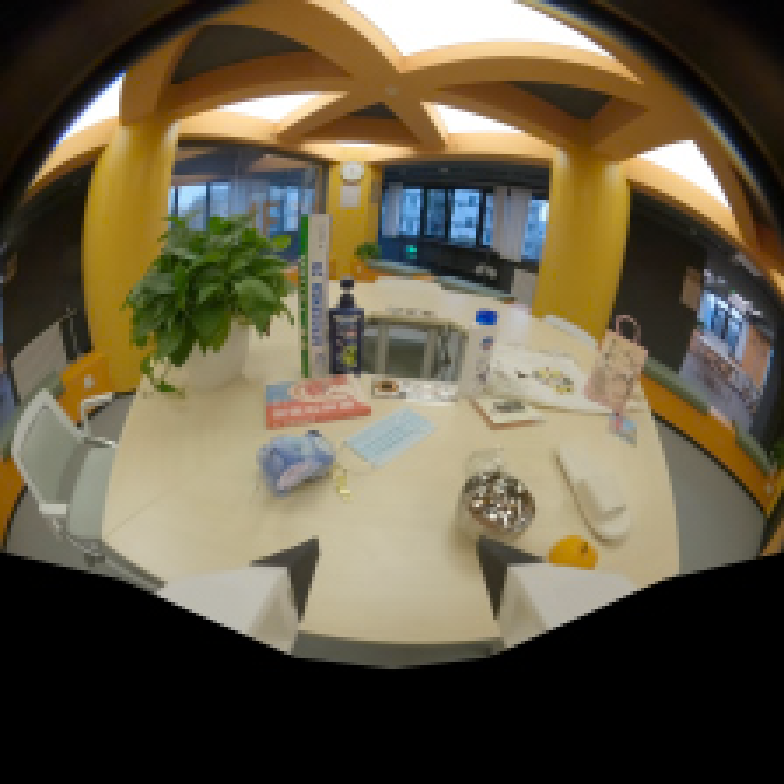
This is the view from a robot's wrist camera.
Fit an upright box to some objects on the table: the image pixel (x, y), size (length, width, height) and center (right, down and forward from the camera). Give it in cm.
blue pouch: [285, 463]; [10.3, 6.3, 7.2]; [-13.9, 11.3, 42.6] cm

